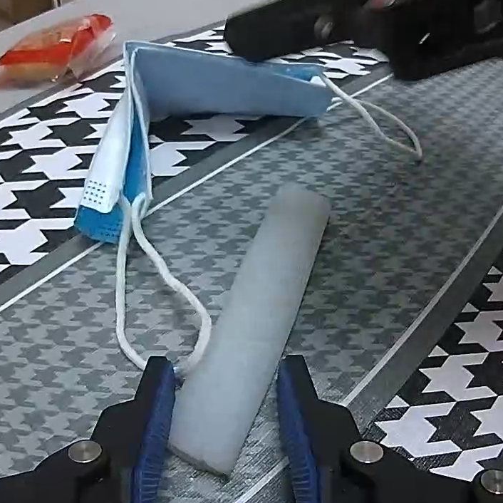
true width of the long white foam strip located at (221, 397) - 22 mm
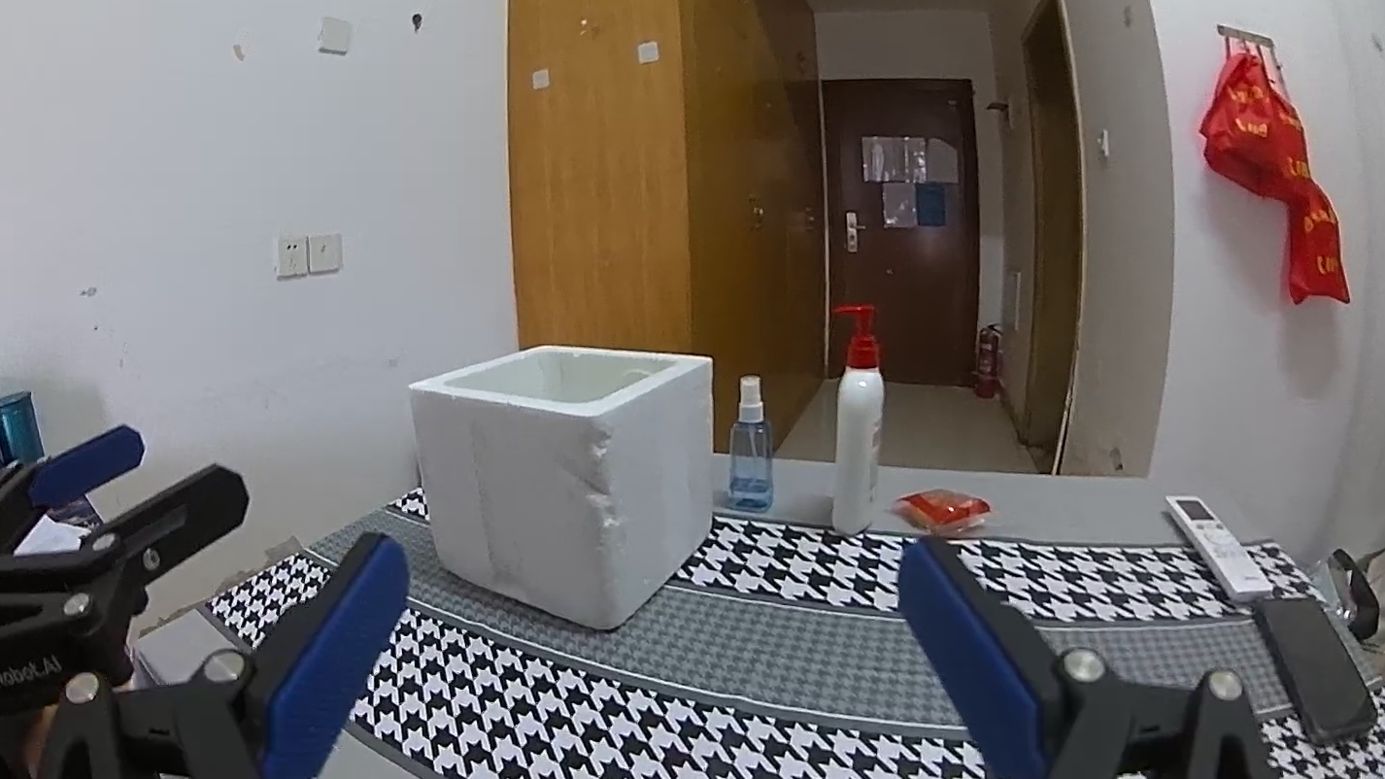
true width of the white foam box - 232 mm
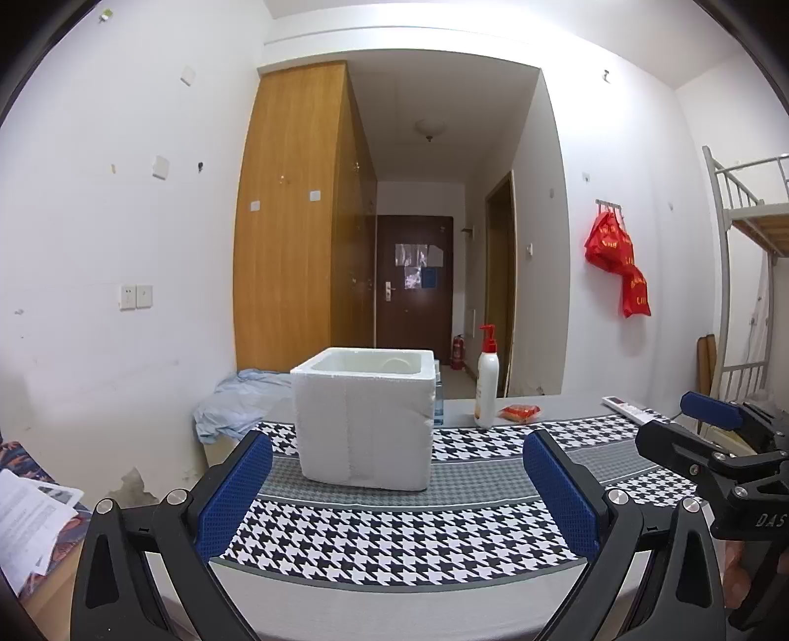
true width of the box - 172 mm
